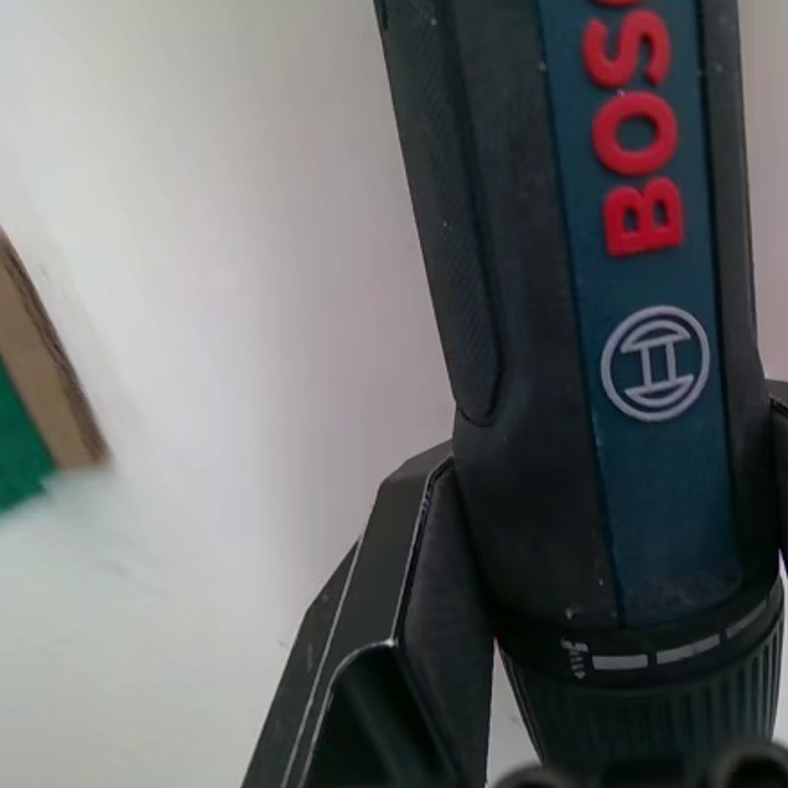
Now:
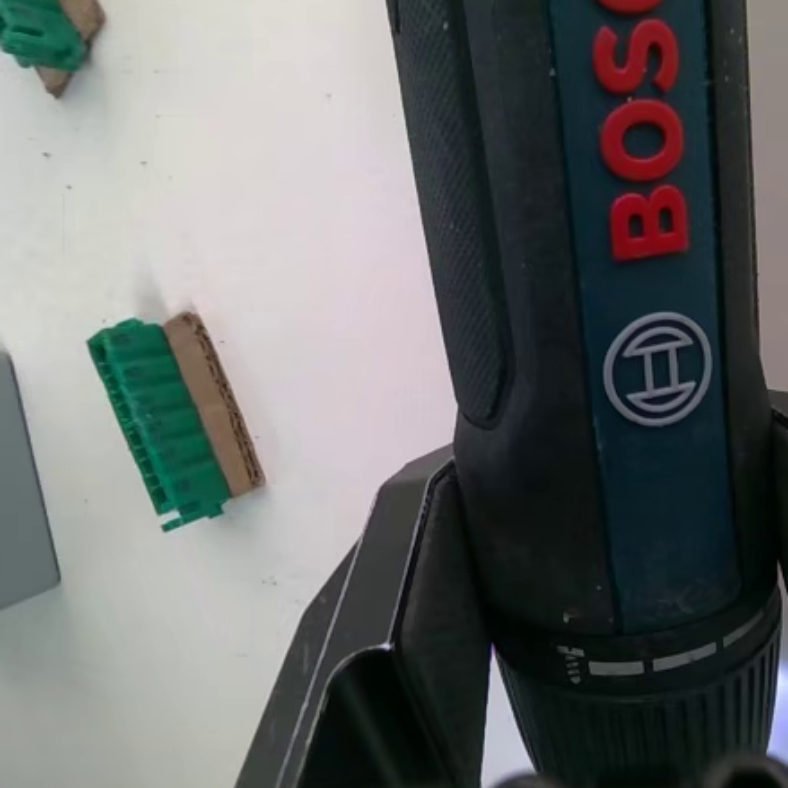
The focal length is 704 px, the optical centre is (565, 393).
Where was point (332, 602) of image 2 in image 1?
on the gripper
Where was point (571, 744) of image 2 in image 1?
on the gripper
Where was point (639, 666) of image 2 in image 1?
moved
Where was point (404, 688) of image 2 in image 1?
on the gripper
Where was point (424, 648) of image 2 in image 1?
on the gripper
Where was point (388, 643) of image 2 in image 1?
on the gripper
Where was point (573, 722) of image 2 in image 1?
on the gripper
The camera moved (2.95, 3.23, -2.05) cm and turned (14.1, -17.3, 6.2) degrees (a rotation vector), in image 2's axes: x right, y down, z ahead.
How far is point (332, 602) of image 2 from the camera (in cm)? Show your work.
In image 1: it moves with the camera, so can't triangulate
Estimated depth ≈ 6.7 cm
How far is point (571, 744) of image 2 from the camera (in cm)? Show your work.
In image 1: it moves with the camera, so can't triangulate
Estimated depth ≈ 8.4 cm
